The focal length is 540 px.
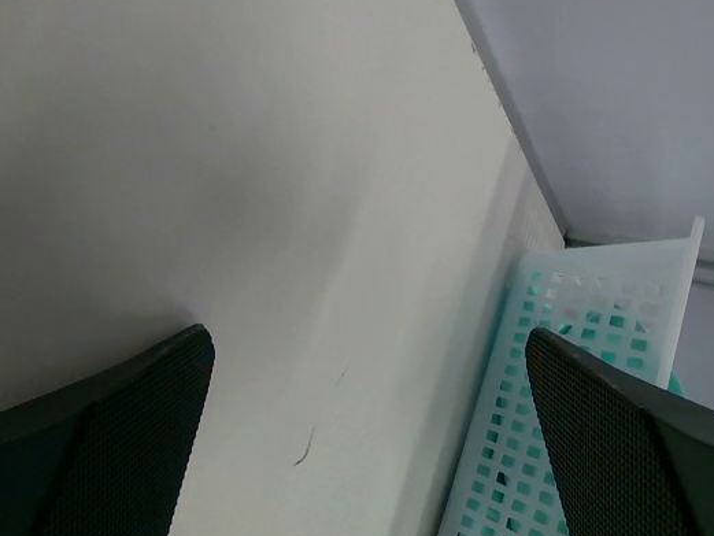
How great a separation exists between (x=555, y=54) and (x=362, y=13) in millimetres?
160

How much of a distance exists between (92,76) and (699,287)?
0.537 meters

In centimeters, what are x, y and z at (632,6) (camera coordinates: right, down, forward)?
(12.9, -12.2, 24.4)

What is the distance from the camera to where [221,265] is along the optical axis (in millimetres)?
154

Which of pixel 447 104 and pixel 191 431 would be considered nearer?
pixel 191 431

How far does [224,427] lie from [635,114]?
0.986ft

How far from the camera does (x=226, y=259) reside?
15.5cm

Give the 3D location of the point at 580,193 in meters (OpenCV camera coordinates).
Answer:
(0.195, -0.065, 0.461)

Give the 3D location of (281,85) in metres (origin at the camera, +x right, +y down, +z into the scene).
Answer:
(-0.022, -0.054, 0.160)

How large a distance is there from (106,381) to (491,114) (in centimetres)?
24.6

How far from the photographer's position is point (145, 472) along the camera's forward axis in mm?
107

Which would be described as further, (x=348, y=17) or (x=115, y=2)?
(x=348, y=17)

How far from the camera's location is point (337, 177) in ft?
0.622

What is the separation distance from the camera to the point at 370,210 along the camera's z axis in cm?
21.1

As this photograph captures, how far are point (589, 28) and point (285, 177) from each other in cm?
19.6

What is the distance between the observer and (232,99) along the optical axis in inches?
5.73

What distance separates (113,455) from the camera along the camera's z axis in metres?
0.094

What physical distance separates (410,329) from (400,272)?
3.4cm

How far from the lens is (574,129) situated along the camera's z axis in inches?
14.36

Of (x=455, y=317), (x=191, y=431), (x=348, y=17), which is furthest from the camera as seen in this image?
(x=455, y=317)

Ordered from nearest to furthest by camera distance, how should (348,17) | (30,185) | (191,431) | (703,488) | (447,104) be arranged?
(703,488), (30,185), (191,431), (348,17), (447,104)

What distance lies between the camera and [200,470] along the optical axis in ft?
0.531

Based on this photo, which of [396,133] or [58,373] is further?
[396,133]
